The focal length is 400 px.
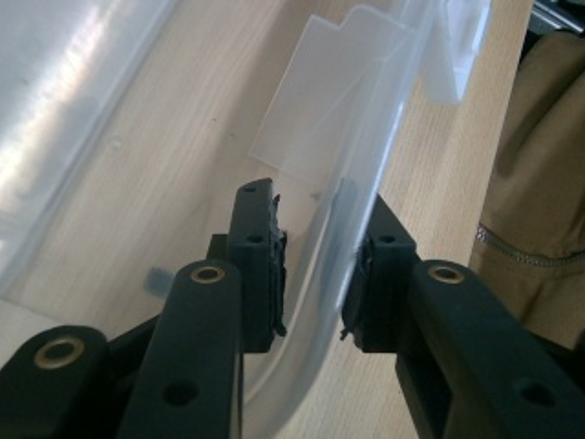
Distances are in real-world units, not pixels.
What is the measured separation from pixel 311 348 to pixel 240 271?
0.066ft

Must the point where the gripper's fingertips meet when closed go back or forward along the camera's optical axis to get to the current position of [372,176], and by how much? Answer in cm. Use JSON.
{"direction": "back", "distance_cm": 3.3}

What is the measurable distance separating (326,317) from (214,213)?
10.6cm

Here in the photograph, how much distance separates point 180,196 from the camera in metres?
0.165

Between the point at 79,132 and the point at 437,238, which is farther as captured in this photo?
the point at 437,238

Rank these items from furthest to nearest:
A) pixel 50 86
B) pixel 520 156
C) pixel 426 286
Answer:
pixel 520 156 > pixel 50 86 > pixel 426 286

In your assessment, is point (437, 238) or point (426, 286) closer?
point (426, 286)

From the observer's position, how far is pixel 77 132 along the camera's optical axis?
0.159m

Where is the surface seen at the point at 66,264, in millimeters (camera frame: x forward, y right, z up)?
(150, -88, -17)

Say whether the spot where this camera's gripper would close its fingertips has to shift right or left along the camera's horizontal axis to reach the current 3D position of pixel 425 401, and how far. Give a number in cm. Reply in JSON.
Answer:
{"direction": "right", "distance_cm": 2.1}

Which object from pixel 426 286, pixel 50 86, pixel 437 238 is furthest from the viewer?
pixel 437 238

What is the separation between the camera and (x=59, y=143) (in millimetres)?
156

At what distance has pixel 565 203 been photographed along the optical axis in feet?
0.764

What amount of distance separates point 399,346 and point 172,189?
12.0cm

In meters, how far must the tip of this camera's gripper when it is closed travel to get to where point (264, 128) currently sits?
0.082

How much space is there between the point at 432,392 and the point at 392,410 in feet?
0.406

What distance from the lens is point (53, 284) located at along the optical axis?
5.80 inches

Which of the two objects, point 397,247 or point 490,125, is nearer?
point 397,247

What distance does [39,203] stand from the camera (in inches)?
5.93

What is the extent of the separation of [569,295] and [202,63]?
0.201 metres

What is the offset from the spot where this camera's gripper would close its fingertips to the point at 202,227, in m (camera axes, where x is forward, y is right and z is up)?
(0.058, -0.038, -0.008)

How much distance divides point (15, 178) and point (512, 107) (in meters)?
0.287

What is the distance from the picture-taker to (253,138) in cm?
17.8

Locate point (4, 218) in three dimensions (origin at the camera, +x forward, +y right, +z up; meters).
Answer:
(0.147, -0.111, 0.000)

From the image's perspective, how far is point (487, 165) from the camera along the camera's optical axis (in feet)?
0.680

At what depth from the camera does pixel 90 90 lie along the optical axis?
0.163 m

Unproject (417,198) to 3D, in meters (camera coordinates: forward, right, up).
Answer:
(0.194, 0.060, 0.010)
